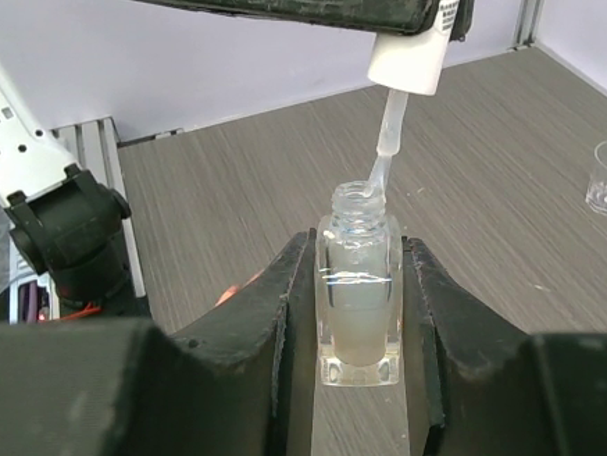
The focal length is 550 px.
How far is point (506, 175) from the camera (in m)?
0.699
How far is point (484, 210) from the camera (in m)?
0.650
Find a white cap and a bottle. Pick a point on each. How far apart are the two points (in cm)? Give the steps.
White cap: pixel (406, 61), depth ~ 11.5 cm
Bottle: pixel (360, 241), depth ~ 12.4 cm
Difference in the image plane ~ 4.0 cm
Depth difference = 12.4 - 11.5 = 0.9 cm
Total distance = sqrt(difference in the image plane**2 + depth difference**2) = sqrt(4.0**2 + 0.9**2) = 4.1 cm
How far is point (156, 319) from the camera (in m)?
0.532
